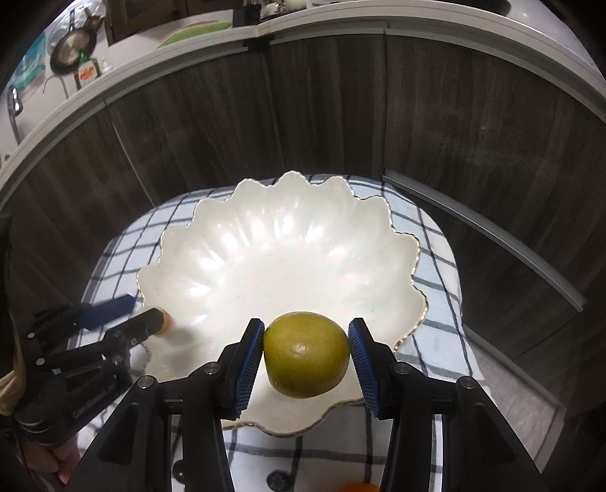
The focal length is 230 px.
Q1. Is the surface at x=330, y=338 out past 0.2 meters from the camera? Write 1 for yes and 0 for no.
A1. 0

